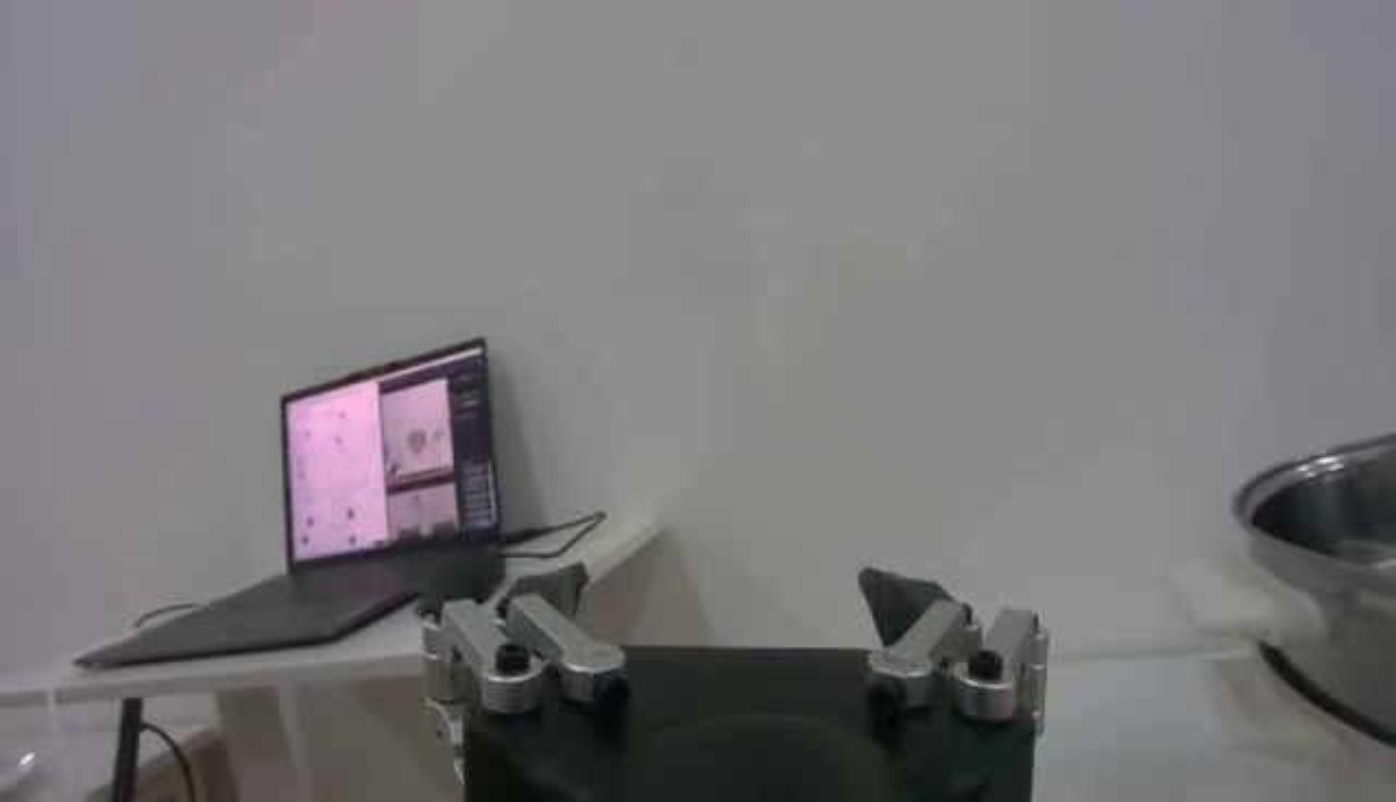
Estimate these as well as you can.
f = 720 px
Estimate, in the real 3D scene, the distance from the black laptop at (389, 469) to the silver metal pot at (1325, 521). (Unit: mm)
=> 923 mm
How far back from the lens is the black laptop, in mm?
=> 926 mm
